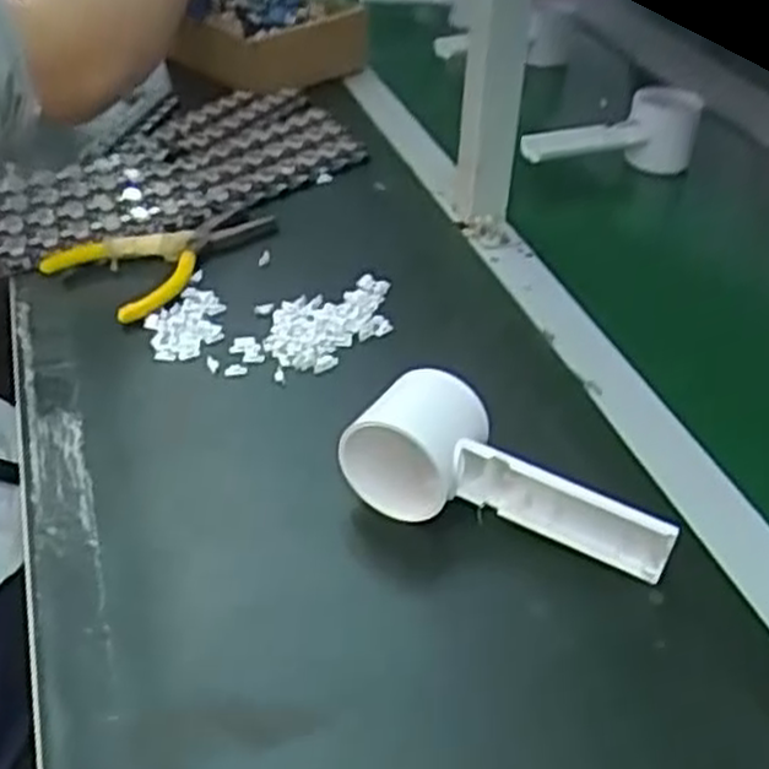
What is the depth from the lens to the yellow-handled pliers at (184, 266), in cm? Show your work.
Edges: (37, 269), (276, 224)
Physical size parallel to the image plane ≈ 15.8 cm
Apparent size = √((276 − 37)² + (269 − 224)²) = 243 px
Focal length ≈ 930 px
Distance from the camera = focal length × physical size / apparent size = 930 × 15.8 / 243 = 60.5 cm
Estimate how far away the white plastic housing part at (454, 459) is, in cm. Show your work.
Edges: (378, 397), (654, 585)
Physical size parallel to the image plane ≈ 15.9 cm
Apparent size = √((654 − 378)² + (585 − 397)²) = 334 px
Distance from the camera = focal length × physical size / apparent size = 930 × 15.9 / 334 = 44.3 cm
